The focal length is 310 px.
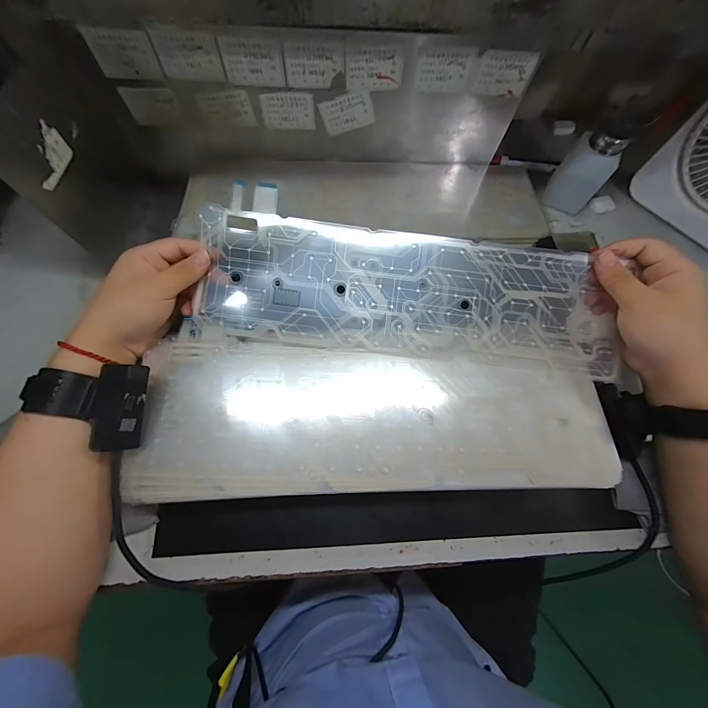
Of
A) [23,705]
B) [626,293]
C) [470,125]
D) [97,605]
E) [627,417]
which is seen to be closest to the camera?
[23,705]

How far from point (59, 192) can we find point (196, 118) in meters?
0.173

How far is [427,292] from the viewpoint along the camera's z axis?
0.308 metres

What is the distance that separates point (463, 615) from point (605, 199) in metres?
0.876

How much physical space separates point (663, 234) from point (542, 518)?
46.1cm

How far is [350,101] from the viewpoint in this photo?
34.9 cm

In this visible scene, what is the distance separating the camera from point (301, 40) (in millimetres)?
297

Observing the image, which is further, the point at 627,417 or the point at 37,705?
the point at 627,417

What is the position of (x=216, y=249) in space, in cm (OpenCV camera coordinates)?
(-13.6, -10.4, 30.7)

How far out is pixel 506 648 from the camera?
0.674m

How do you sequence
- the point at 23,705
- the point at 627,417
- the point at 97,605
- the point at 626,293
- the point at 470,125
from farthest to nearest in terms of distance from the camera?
the point at 97,605
the point at 470,125
the point at 627,417
the point at 626,293
the point at 23,705

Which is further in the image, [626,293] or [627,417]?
[627,417]

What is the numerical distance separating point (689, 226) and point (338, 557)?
0.628 meters

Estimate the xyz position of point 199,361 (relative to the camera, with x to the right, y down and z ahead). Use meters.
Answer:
(-0.148, 0.007, 0.295)

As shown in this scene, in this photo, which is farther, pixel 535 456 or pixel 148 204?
pixel 148 204

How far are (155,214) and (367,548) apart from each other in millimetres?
492

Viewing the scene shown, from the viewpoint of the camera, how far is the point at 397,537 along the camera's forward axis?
0.961 ft

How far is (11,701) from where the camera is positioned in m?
0.183

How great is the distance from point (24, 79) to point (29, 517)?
36.0 centimetres

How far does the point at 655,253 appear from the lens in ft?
0.913

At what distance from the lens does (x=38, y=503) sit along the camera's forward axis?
0.233 m

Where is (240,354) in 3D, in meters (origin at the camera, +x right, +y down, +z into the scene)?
(-0.111, 0.000, 0.302)

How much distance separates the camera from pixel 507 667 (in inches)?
25.75
